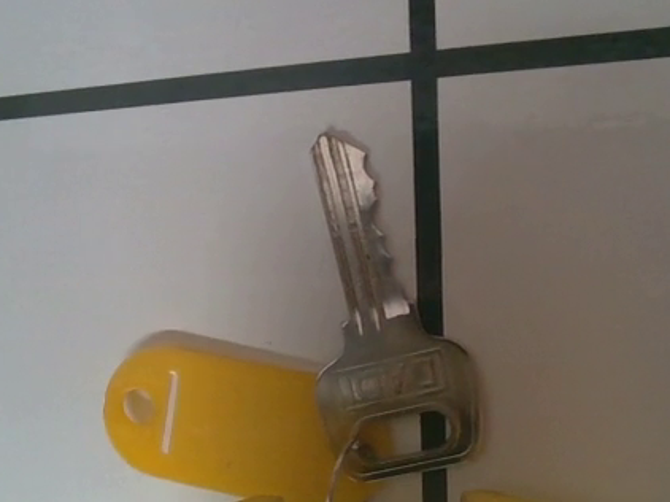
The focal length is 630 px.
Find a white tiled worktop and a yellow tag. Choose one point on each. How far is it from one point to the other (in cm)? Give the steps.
White tiled worktop: at (645, 226), depth ≈ 8.7 cm
Yellow tag: at (208, 423), depth ≈ 10.4 cm
Difference across the image ≈ 7.2 cm
Depth difference = 10.4 - 8.7 = 1.7 cm
Total distance = √(difference across the image² + depth difference²) = √(7.2² + 1.7²) = 7.4 cm
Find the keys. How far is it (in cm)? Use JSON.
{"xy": [383, 339], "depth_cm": 9.7}
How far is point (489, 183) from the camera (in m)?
0.09
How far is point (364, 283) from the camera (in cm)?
9.7
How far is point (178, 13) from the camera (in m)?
0.10
